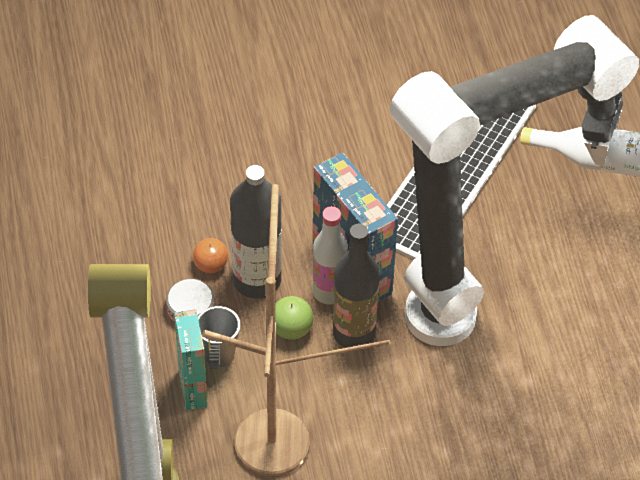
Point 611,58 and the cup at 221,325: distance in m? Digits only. 0.82
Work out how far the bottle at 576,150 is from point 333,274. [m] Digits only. 0.47
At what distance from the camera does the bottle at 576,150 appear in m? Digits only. 3.54
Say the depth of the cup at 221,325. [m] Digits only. 3.57
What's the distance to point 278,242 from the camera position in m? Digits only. 3.56
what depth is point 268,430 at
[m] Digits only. 3.44
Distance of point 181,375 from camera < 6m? yes
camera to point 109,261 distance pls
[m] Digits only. 3.70
